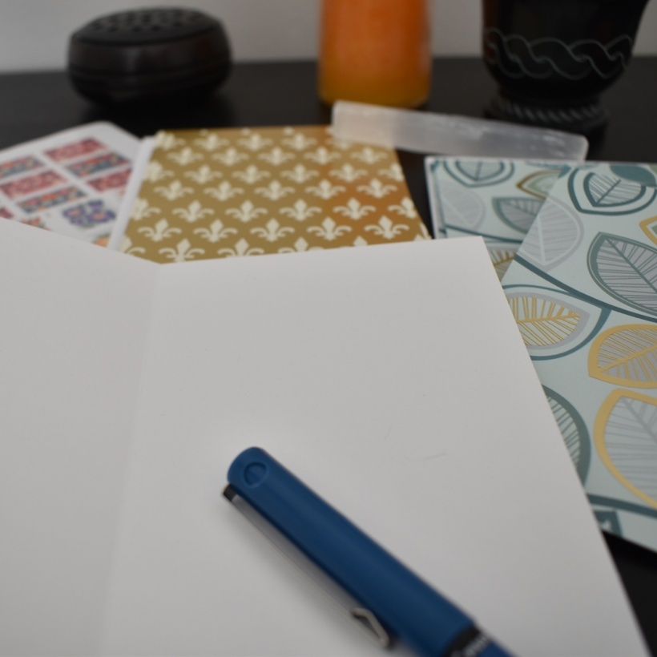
In the real scene, the gold fleur-de-lis patterned card at pixel (265, 195) and the clear crystal bar at pixel (453, 134) are separated by 8 cm, point to point.
Measured end to end, the clear crystal bar at pixel (453, 134) is approximately 10 cm.
